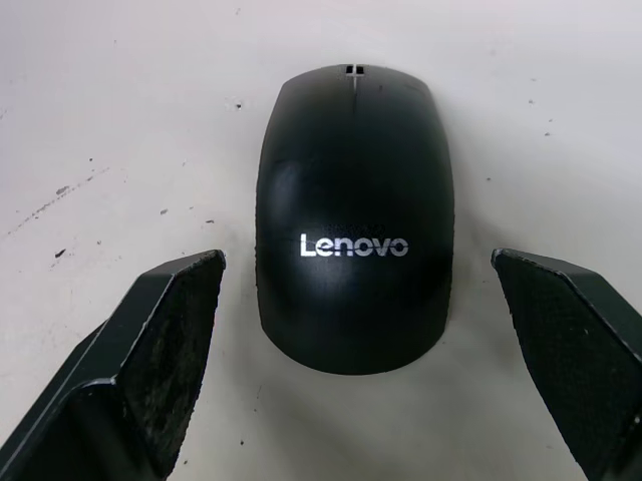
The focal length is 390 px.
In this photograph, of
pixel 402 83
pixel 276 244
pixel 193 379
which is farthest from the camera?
pixel 402 83

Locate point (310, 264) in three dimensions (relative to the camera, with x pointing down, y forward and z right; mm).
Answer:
(6, 96, -3)

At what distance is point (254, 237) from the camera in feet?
0.40

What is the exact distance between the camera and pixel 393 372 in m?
0.10

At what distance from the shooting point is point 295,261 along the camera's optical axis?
9.7 cm

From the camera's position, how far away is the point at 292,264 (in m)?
0.10

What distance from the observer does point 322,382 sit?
10.1 centimetres

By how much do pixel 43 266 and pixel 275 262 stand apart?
77 mm

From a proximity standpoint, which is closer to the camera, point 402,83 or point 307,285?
point 307,285

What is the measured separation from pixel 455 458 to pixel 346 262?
5.0 cm

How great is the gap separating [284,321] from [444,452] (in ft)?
0.15

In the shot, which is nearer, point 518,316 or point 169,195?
point 518,316

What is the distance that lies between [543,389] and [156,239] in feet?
0.36

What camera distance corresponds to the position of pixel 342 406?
97mm

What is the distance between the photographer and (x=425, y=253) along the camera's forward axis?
3.79 inches

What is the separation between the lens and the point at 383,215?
95 mm

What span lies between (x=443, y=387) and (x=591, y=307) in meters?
0.04

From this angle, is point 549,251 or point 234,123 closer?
point 549,251

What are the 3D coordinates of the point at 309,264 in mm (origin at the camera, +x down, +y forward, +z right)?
(6, 96, -3)

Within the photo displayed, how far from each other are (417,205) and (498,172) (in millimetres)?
48

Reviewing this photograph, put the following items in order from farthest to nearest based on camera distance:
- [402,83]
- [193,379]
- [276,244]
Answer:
[402,83] > [276,244] > [193,379]

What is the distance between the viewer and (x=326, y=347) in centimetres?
9.3

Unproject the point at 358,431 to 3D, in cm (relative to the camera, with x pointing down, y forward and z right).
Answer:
(4.6, 9.3, 0.9)
